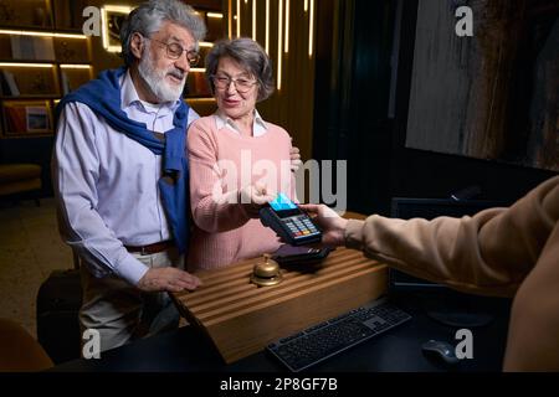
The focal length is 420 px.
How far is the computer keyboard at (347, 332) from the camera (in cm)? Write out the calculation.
Opposite edges: (277, 360), (403, 310)
Actual span ≈ 34.9 cm
Span in the image = √((403 − 277)² + (360 − 310)²) = 136 px
Distance from the camera = focal length × actual span ÷ span in the image = 420 × 34.9 ÷ 136 = 107.8 cm
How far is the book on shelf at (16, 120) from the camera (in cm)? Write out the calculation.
Opposite edges: (15, 105), (15, 135)
Actual span ≈ 35.6 cm
Span in the image = 135 − 105 = 30 px
Distance from the camera = focal length × actual span ÷ span in the image = 420 × 35.6 ÷ 30 = 498.4 cm
